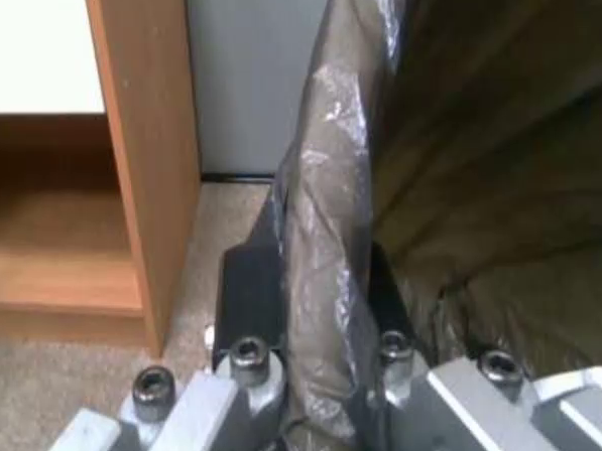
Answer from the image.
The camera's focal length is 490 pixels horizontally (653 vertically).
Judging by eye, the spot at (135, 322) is 66 cm from the camera.
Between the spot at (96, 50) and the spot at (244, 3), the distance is 36 cm.
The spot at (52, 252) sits 69 cm from the camera.
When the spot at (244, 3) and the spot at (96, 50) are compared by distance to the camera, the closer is the spot at (96, 50).
